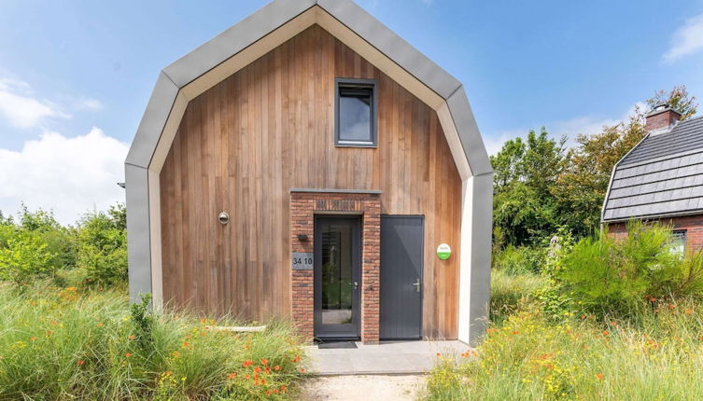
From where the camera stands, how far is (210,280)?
5594 millimetres

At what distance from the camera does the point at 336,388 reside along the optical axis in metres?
4.12

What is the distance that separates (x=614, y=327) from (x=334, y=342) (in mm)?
4757

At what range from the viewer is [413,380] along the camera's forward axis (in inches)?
172

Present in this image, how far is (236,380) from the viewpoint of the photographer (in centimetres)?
344

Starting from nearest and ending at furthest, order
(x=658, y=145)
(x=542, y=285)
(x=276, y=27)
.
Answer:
(x=276, y=27) < (x=542, y=285) < (x=658, y=145)

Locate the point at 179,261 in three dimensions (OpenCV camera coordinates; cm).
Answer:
(-329, 117, 553)

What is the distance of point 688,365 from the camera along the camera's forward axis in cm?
324

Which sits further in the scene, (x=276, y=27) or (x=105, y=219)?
(x=105, y=219)

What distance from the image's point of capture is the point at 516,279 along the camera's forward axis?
8500 mm

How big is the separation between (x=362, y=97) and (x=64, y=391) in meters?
6.07

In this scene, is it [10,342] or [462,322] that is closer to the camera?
[10,342]

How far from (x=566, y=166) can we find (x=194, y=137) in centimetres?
2043

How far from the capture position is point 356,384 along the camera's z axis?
4.25m

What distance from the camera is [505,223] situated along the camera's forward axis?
52.1ft

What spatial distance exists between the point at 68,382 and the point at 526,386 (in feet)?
16.3

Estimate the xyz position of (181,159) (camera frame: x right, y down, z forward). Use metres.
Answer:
(-3.24, -0.78, 5.51)

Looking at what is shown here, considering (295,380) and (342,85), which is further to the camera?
(342,85)

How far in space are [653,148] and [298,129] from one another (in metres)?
13.6

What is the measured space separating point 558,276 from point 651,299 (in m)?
1.25

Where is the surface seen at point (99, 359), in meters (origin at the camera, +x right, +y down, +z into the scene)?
(-2.86, 1.81, 3.28)

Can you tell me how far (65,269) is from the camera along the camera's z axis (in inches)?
342

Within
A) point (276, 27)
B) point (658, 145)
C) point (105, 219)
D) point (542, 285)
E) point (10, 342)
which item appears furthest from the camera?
point (658, 145)
